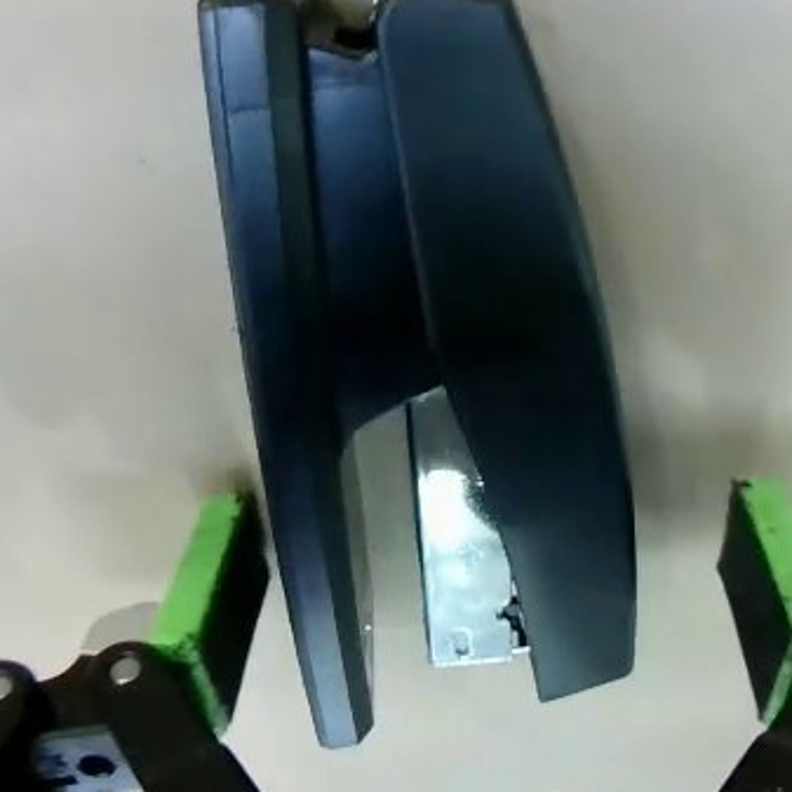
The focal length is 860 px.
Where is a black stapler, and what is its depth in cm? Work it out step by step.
Location: (412, 262)
Edge pixels: (244, 367), (602, 310)
Span in the image = sqrt((602 - 244)**2 + (367 - 310)**2) = 363 px
Physical span ~ 4.2 cm
Depth = focal length * physical span / span in the image = 860 * 4.2 / 363 = 10.0 cm
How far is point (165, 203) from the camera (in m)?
0.119
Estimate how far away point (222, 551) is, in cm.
11.6
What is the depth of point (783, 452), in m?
0.143
